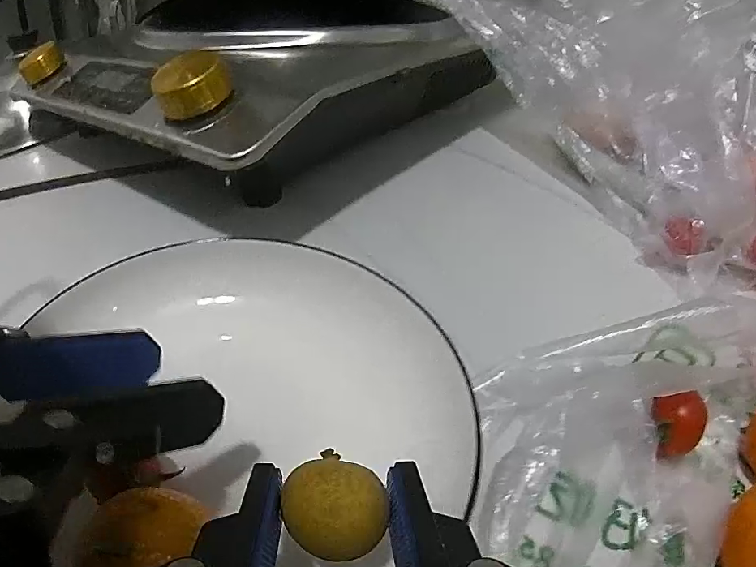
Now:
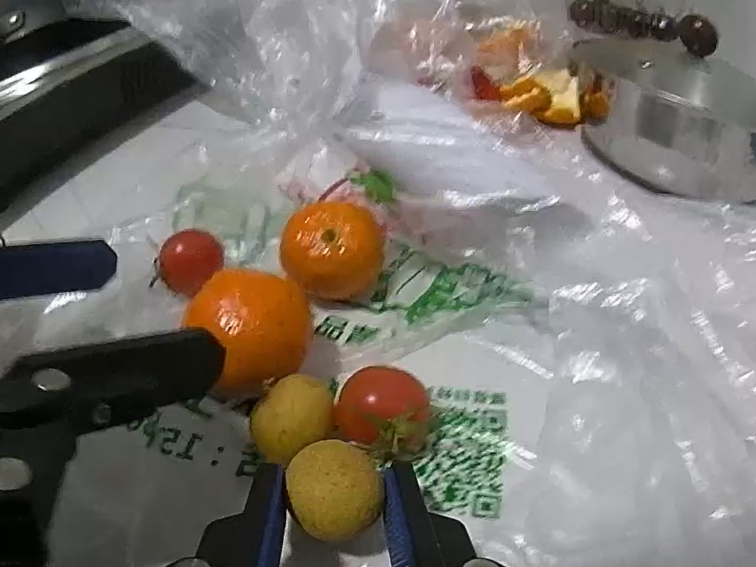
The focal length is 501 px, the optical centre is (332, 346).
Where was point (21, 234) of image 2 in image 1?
[336, 259]
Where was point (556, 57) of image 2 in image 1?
out of view
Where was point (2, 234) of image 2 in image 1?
[293, 244]
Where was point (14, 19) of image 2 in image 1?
out of view
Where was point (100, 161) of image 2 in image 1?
[405, 178]
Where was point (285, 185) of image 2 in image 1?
out of view
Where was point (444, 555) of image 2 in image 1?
on the gripper
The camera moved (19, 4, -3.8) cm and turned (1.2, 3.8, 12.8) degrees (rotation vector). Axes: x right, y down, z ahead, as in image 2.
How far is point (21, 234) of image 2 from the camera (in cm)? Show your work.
In image 1: (336, 259)
Lens distortion: too large to triangulate
Depth by eye ≈ 29.1 cm
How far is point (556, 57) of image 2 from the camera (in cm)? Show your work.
In image 1: out of view, so can't triangulate
Depth by eye ≈ 32.8 cm
